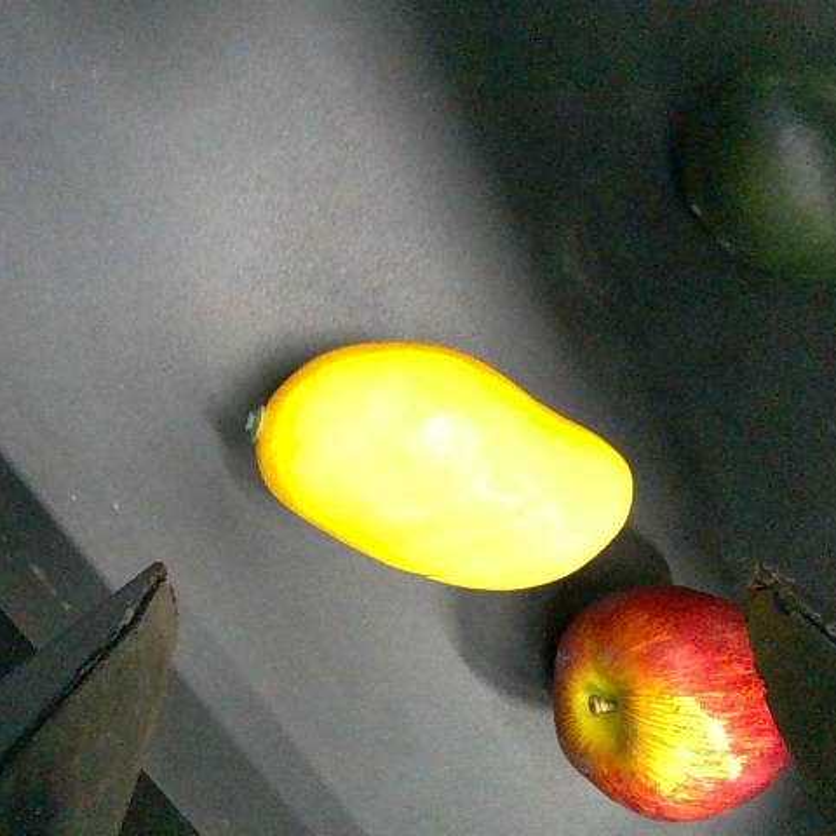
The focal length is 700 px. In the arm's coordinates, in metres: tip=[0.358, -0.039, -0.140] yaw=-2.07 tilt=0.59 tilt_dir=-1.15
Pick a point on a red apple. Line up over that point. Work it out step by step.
Red apple: pixel (667, 699)
Going straight down, the gripper lands at: (301, 494)
Error right in the picture ≈ 0.101 m
Error up in the picture ≈ -0.060 m
Picture right, in the arm's axes = (cos(yaw), sin(yaw)) = (cos(-2.07), sin(-2.07)) = (-0.479, -0.878)
Picture up, in the arm's axes = (-sin(yaw), cos(yaw)) = (0.878, -0.479)
Move = error right × picture right + error up × picture up = 0.101 × (-0.479, -0.878) + (-0.060) × (0.878, -0.479) = (-0.101, -0.060) m
New position = tip + move = (0.358, -0.039) + (-0.101, -0.060) = (0.257, -0.099) m
Distance to move = √((-0.101)² + (-0.060)²) = 0.117 m
Lined up before moving (within 0.02 m)? 0.117 ≥ 0.02, so no
